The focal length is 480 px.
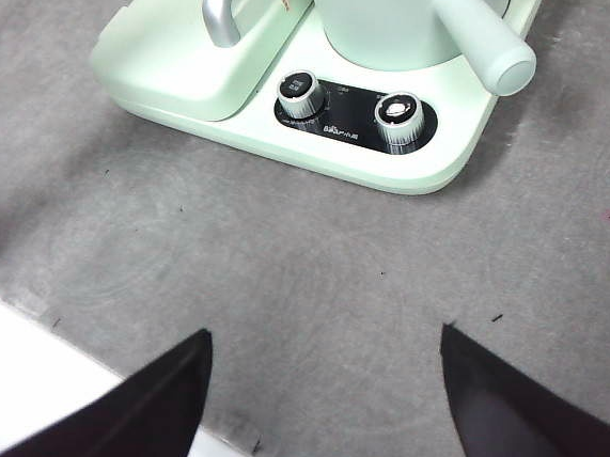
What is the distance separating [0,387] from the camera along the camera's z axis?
0.414m

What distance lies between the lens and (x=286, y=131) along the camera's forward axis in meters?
0.379

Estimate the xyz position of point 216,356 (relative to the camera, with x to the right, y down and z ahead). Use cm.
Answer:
(-6.7, 9.7, 36.9)

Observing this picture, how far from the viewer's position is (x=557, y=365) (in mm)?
296

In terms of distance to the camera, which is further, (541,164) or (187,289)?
(187,289)

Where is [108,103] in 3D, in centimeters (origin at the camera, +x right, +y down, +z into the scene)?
(-21.8, -14.0, 54.7)

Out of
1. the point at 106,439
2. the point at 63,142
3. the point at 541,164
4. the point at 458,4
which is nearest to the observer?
the point at 106,439

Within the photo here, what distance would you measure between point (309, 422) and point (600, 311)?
0.203 meters

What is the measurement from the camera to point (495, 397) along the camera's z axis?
0.287 ft

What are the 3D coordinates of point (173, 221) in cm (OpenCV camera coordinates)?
(-11.9, -0.6, 44.3)

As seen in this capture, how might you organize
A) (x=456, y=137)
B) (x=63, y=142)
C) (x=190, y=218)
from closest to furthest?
(x=456, y=137), (x=190, y=218), (x=63, y=142)

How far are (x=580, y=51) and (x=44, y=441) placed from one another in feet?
1.502

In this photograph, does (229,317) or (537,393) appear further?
(229,317)

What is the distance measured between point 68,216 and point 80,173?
0.051 m

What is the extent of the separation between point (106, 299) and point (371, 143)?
0.262m

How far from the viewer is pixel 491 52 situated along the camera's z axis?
0.272 metres

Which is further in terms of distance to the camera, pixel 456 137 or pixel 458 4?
pixel 456 137

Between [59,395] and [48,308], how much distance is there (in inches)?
3.28

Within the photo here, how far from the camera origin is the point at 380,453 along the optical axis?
30.4 centimetres

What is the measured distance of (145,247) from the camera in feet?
1.438

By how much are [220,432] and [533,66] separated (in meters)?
0.310

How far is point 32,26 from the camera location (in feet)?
2.203

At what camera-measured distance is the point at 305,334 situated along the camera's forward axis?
0.356m
